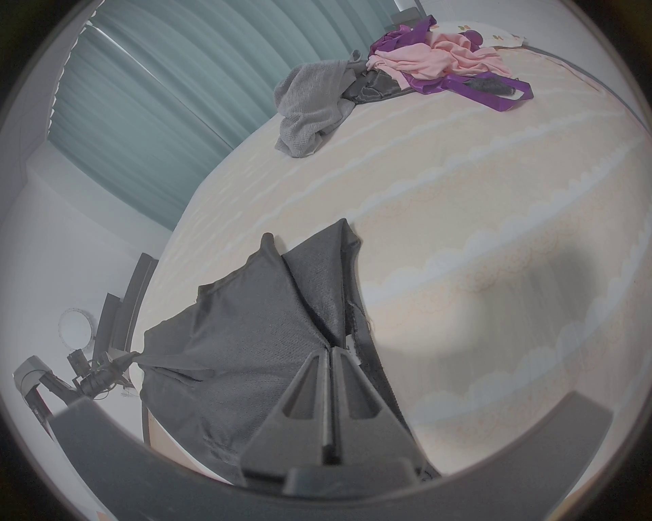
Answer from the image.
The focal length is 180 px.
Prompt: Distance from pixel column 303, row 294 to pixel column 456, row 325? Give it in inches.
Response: Straight line: 3.9 inches.

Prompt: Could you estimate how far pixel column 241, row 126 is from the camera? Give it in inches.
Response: Looks like 45.9 inches.

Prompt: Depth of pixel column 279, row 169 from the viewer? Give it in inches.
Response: That's 11.8 inches.

